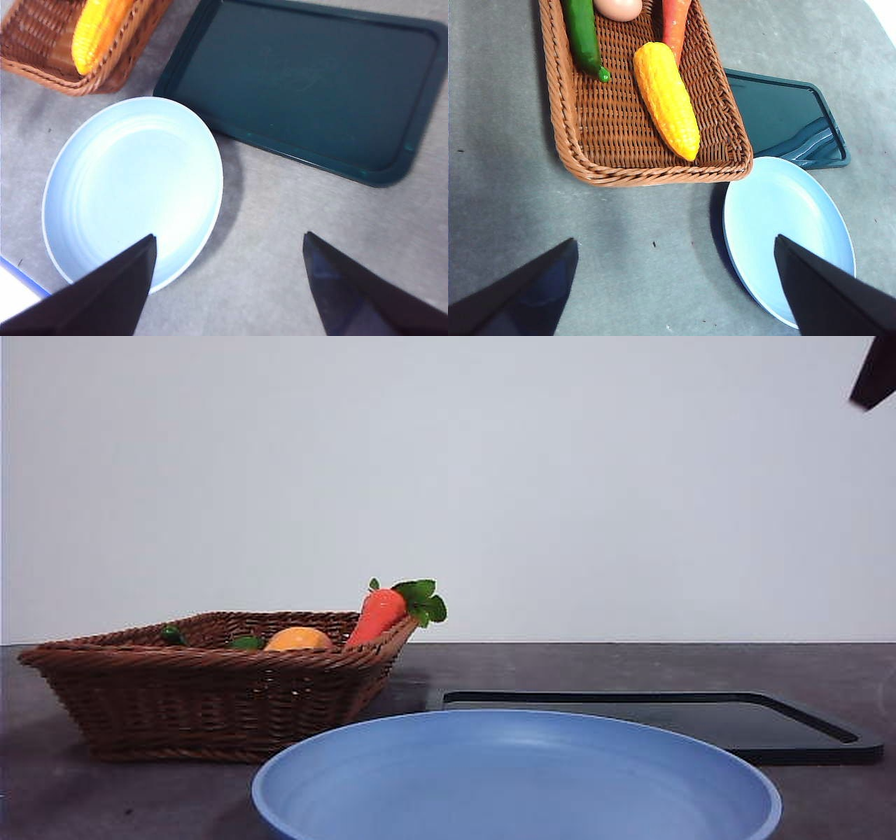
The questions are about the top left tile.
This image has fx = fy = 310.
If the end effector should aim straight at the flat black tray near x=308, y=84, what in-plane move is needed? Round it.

0.08 m right; 0.04 m up

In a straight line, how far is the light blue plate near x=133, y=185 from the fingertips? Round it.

around 0.23 m

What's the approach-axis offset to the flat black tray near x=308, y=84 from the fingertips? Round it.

around 0.21 m

